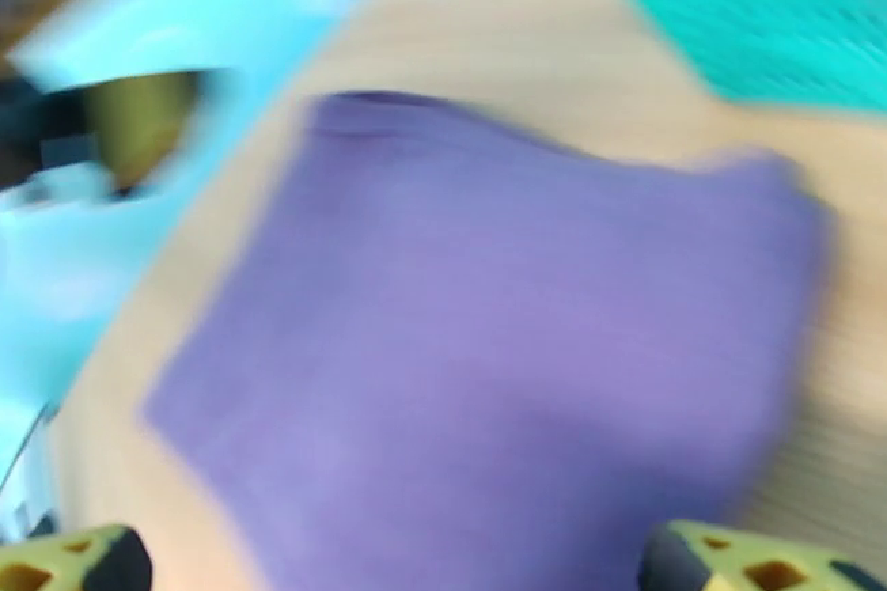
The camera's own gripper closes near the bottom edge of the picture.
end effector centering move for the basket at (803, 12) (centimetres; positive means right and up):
+14.1, +10.5
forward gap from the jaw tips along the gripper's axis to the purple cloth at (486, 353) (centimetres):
14.5
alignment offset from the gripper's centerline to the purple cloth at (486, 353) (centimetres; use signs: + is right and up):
+3.6, -5.3
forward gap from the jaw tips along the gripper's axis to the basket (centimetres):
11.2
